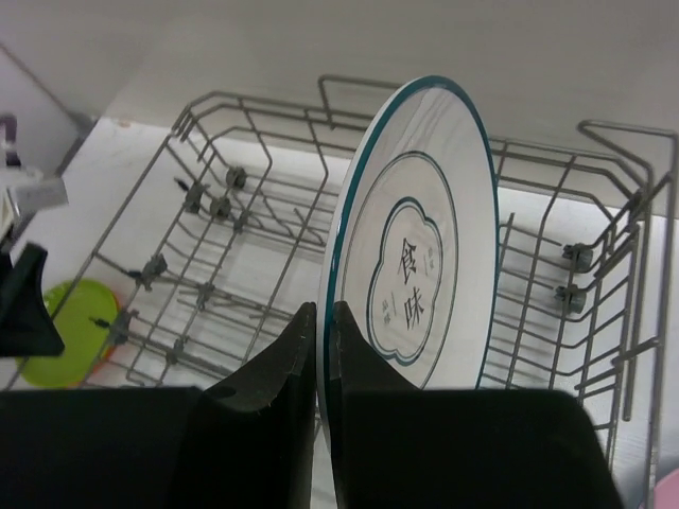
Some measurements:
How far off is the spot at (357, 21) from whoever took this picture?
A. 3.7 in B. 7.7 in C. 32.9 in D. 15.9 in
D. 15.9 in
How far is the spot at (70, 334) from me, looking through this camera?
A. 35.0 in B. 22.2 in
B. 22.2 in
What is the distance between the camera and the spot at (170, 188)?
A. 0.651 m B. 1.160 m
A. 0.651 m
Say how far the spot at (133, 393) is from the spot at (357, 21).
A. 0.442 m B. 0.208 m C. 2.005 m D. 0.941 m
A. 0.442 m
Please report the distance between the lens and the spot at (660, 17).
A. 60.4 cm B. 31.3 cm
B. 31.3 cm
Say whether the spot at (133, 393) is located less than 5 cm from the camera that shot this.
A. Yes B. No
A. Yes
